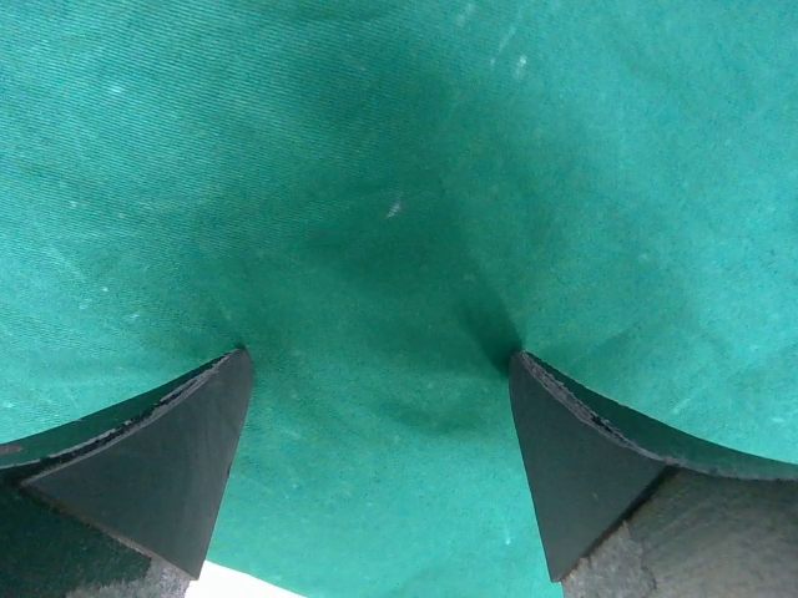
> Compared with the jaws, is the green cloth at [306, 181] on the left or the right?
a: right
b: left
b
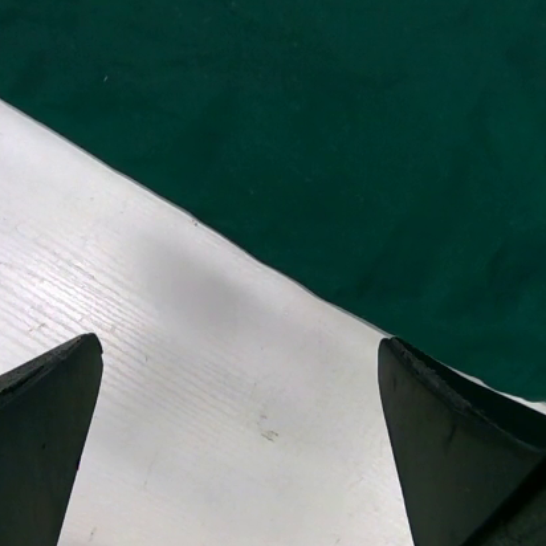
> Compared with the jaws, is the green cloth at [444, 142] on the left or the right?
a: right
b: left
a
